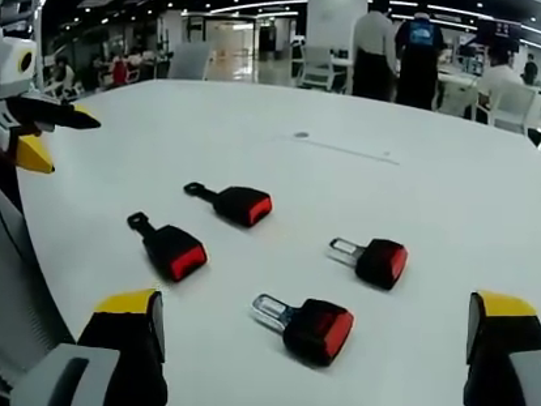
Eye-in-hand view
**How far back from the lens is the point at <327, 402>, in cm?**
17.4 centimeters

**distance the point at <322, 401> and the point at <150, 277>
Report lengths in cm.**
22.5 centimeters

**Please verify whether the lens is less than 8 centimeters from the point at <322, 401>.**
no

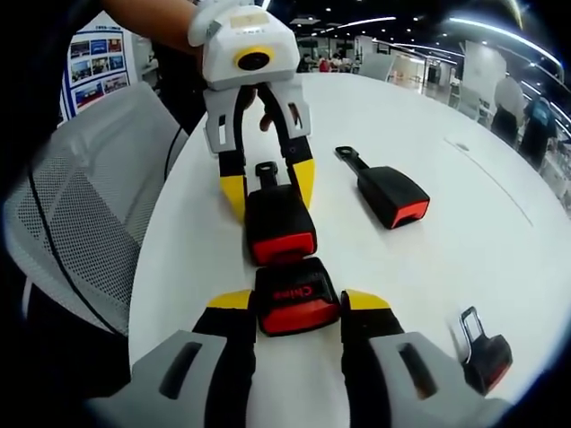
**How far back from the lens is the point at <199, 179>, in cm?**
25.7 centimeters

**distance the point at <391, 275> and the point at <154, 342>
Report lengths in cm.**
20.6 centimeters

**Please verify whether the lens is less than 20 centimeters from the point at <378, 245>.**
yes

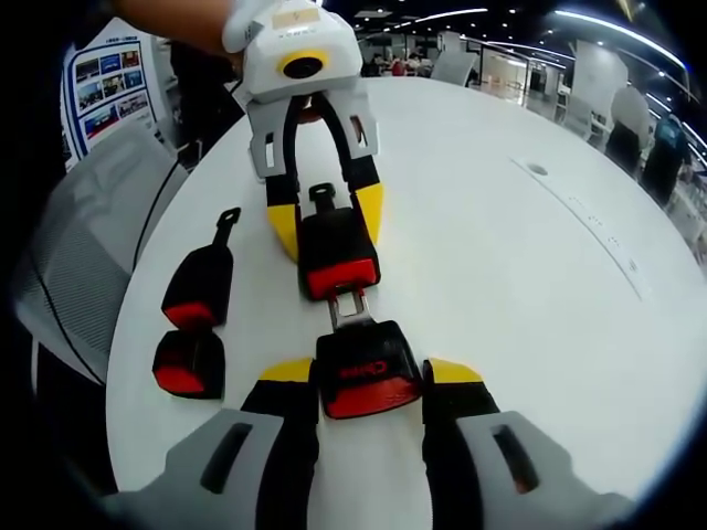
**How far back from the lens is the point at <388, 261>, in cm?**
18.0 centimeters

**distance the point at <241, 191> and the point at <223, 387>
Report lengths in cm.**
25.6 centimeters

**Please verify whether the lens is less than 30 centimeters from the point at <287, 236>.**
yes

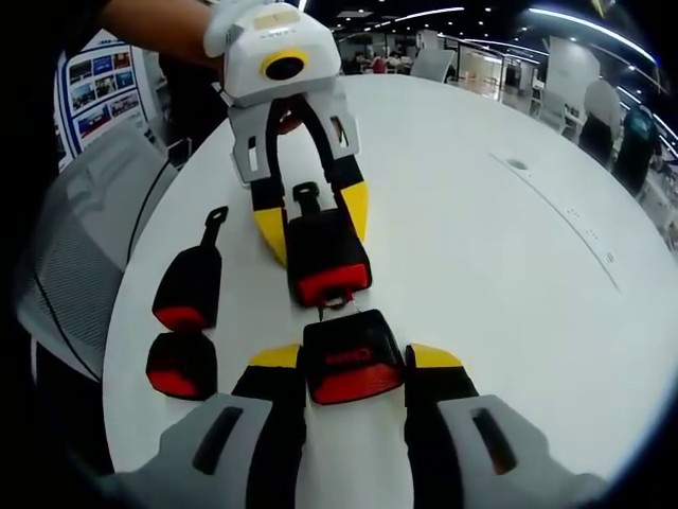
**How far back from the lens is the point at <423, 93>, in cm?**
64.9 centimeters

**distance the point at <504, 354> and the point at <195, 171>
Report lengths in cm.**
53.9 centimeters

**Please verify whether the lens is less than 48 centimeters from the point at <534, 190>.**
yes

